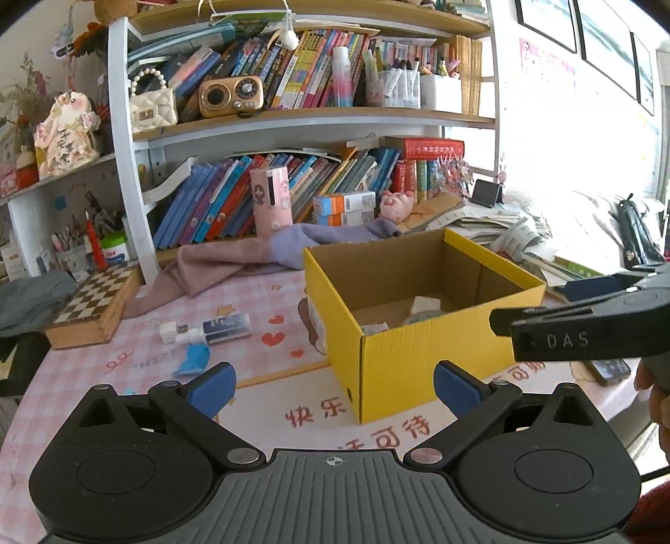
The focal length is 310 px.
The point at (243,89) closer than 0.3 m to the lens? No.
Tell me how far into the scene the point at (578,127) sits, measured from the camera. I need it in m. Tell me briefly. Maybe 1.143 m.
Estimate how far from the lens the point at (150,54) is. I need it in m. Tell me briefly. Approximately 0.426 m.
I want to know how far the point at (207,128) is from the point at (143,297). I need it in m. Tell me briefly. Best guess: 0.385 m.
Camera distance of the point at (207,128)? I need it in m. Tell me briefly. Roughly 0.575 m.
